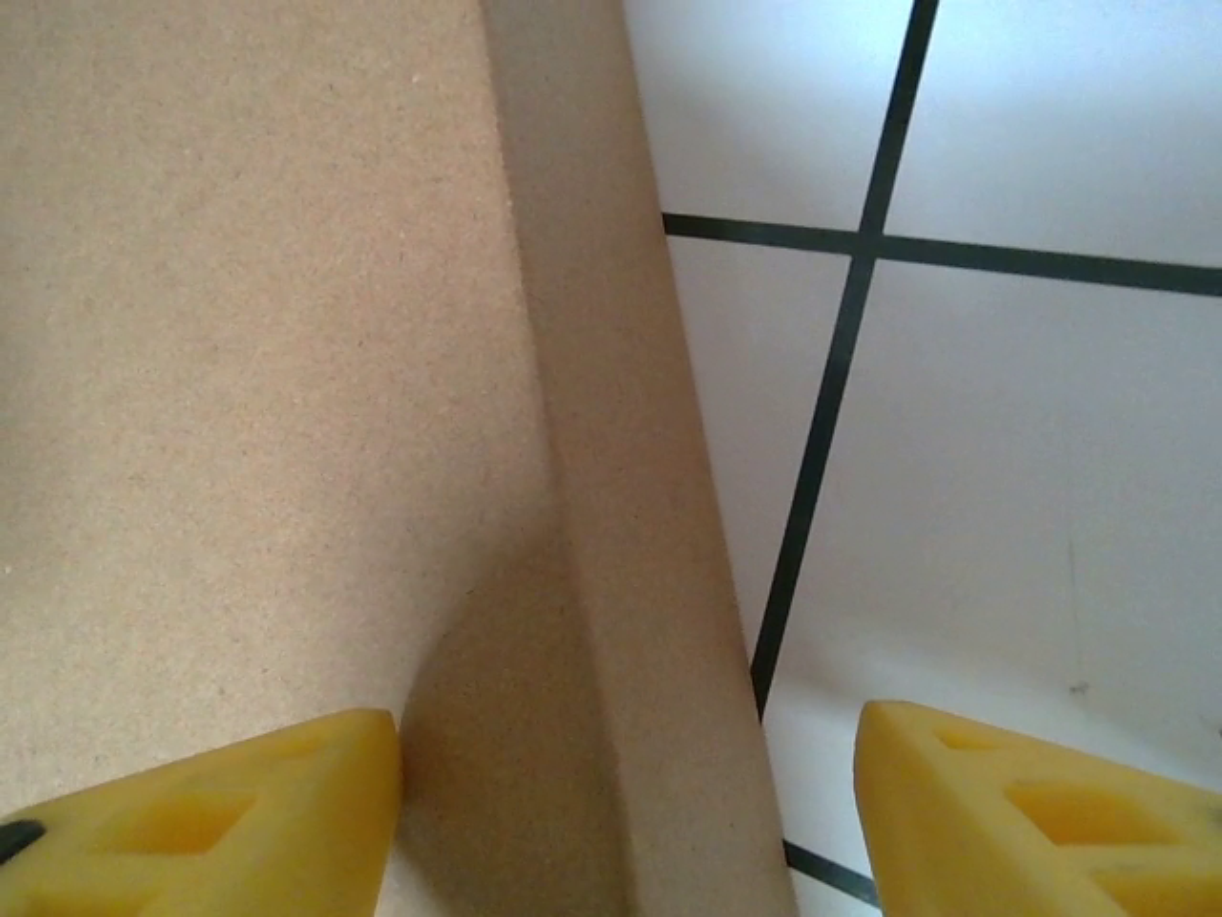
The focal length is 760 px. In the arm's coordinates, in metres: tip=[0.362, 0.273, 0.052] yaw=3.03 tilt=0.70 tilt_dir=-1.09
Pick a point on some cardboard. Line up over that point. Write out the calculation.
Cardboard: pixel (350, 421)
Going straight down, the gripper lands at: (627, 744)
Gap right in the picture: about -0.034 m
Gap up in the picture: about 0.041 m
Picture right, in the arm's axes = (cos(yaw), sin(yaw)) = (cos(3.03), sin(3.03)) = (-0.994, 0.111)
Picture up, in the arm's axes = (-sin(yaw), cos(yaw)) = (-0.111, -0.994)
Move = gap right * picture right + gap up * picture up = -0.034 * (-0.994, 0.111) + 0.041 * (-0.111, -0.994) = (0.029, -0.045) m
Goal = tip + move = (0.362, 0.273) + (0.029, -0.045) = (0.391, 0.228) m
Distance to move = sqrt(0.029^2 + (-0.045)^2) = 0.054 m
Lined up before the move (within 0.02 m)? 0.054 >= 0.02, so no
